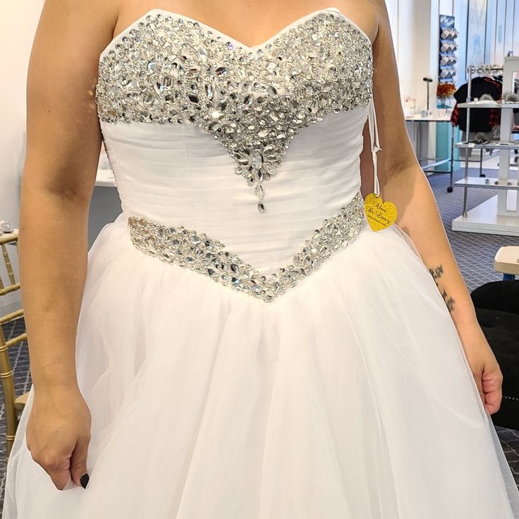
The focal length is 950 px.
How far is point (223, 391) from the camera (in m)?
1.062
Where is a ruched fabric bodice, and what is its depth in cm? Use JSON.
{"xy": [236, 128], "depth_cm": 111.3}
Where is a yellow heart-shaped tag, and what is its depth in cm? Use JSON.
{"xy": [379, 212], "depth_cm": 128.1}
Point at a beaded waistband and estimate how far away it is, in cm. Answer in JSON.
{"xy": [233, 266], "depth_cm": 114.8}
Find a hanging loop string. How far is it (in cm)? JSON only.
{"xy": [374, 143], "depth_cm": 134.1}
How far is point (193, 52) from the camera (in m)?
1.089
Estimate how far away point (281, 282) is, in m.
1.151
